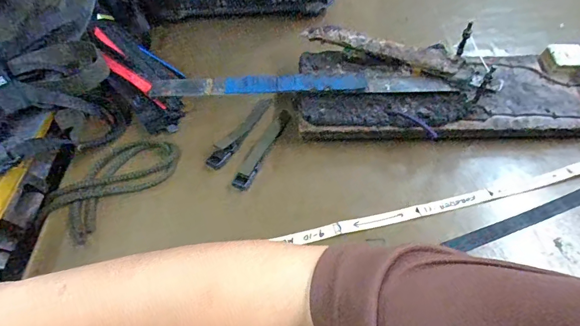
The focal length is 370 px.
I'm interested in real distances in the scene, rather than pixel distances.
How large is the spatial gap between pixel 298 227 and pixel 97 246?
240mm

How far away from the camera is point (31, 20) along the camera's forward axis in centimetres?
49.3

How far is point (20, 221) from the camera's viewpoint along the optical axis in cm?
49.2

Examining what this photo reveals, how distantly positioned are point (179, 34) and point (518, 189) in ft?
1.944

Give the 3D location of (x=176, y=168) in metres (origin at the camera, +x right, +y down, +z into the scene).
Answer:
(-0.155, 0.007, 0.501)

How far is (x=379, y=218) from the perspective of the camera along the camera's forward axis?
0.451 meters

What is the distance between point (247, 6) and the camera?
67.8 cm

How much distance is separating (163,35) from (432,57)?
1.491 feet

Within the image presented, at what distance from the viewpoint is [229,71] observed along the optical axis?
2.399ft

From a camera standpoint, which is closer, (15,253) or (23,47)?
(23,47)

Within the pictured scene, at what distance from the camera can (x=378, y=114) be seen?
495 mm

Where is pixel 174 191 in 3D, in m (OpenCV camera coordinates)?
(-0.150, 0.037, 0.479)

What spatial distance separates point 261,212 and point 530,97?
1.331 ft

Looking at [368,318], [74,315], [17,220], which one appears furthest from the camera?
[17,220]

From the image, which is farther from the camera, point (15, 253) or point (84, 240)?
point (15, 253)

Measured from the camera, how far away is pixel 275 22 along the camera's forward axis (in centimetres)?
69.9

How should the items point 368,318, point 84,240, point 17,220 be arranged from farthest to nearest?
1. point 17,220
2. point 84,240
3. point 368,318

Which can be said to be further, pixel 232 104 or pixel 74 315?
pixel 232 104

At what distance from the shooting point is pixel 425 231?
1.443 ft

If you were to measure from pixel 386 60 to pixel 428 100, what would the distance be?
8.1 centimetres

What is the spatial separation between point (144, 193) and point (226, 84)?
18.3 cm

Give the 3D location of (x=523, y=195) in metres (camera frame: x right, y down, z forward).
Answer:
(0.290, 0.040, 0.457)

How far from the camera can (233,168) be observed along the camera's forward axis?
19.54 inches
